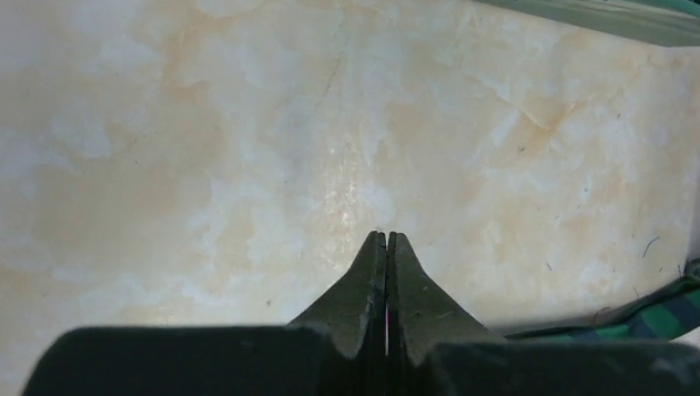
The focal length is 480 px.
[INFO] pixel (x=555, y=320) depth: 0.313 metres
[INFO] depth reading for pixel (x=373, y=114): 0.232 metres
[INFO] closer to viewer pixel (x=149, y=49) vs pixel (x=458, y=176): pixel (x=149, y=49)
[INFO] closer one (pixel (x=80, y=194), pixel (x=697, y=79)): pixel (x=80, y=194)
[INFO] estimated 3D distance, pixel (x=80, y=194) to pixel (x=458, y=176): 0.177 metres
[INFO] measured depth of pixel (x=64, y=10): 0.177 metres
